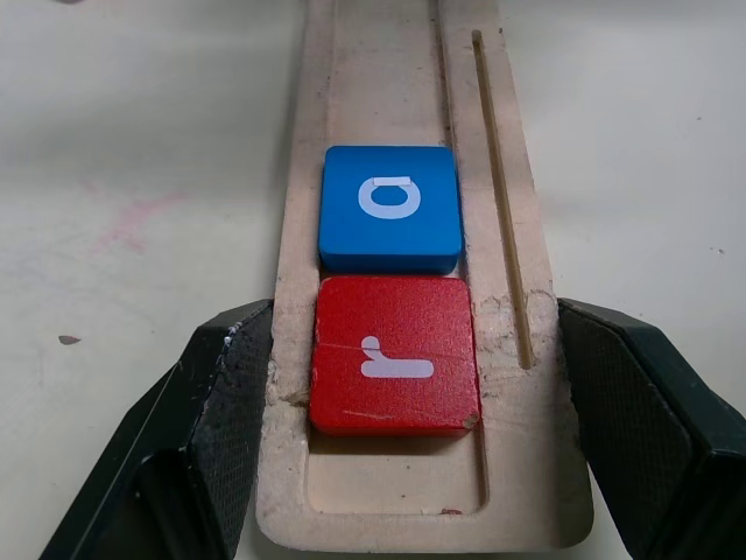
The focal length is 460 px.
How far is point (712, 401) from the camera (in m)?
0.062
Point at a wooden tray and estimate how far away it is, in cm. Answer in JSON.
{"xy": [394, 72], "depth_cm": 13.0}
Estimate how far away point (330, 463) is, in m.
0.085
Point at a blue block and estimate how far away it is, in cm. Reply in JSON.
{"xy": [389, 197], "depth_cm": 10.3}
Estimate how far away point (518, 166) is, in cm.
11.3
